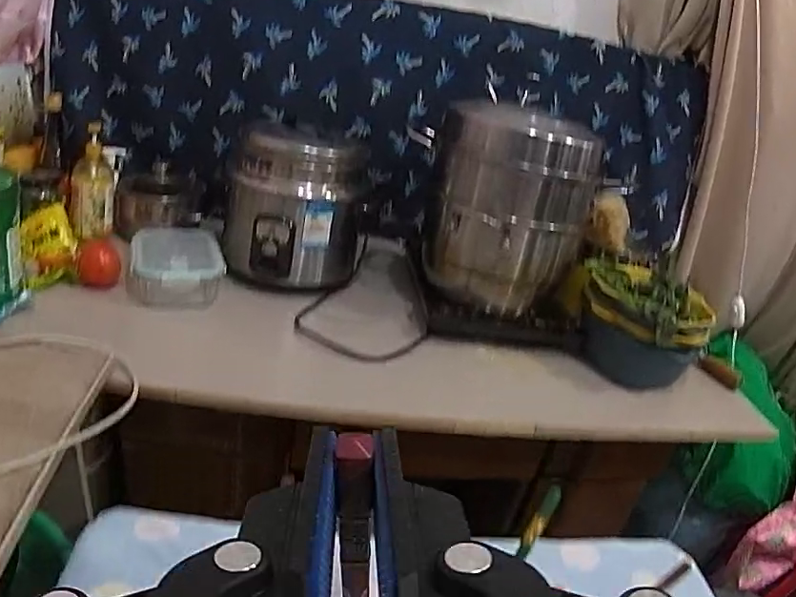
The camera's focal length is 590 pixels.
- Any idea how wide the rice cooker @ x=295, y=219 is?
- I'd put it at 221 mm.
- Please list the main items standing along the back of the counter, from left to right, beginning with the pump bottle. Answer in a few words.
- Pump bottle, small lidded pot, rice cooker, large steamer pot
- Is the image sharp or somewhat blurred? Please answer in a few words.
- Somewhat blurred
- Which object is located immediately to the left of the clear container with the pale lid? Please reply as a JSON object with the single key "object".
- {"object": "red tomato-like item"}
